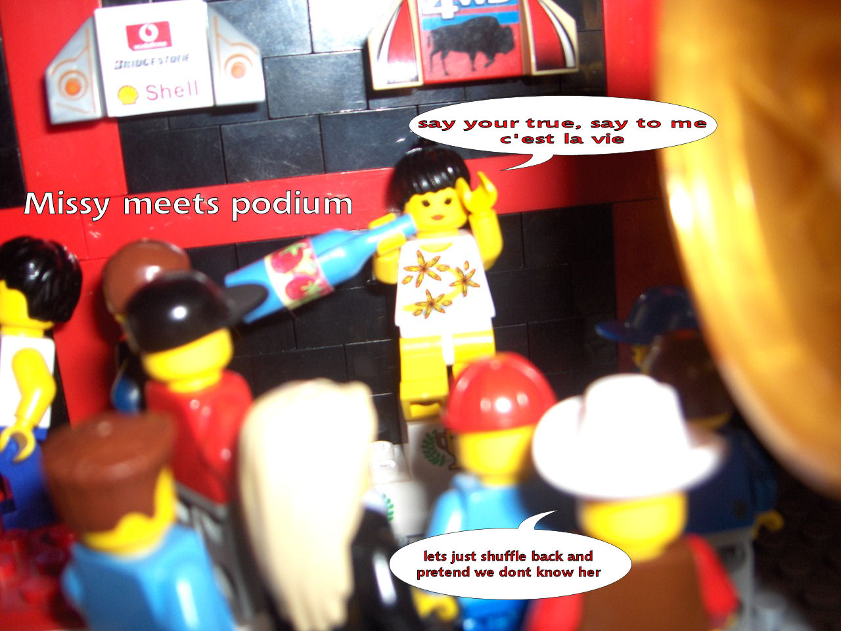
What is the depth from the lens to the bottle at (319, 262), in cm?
14.7
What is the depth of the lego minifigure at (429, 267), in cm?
15.0
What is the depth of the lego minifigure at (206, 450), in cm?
11.8
